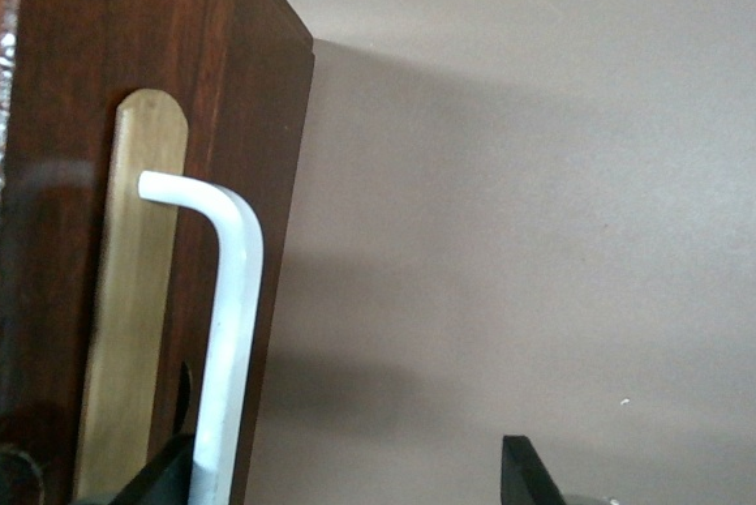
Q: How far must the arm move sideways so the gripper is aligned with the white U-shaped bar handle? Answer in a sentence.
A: The arm's lateral step to align the jaws with the white U-shaped bar handle is 0.028 m to the left.
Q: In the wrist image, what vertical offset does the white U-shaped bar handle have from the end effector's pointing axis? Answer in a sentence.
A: From the hand camera's perspective, the white U-shaped bar handle is offset from the gripper centerline by 0.078 m up.
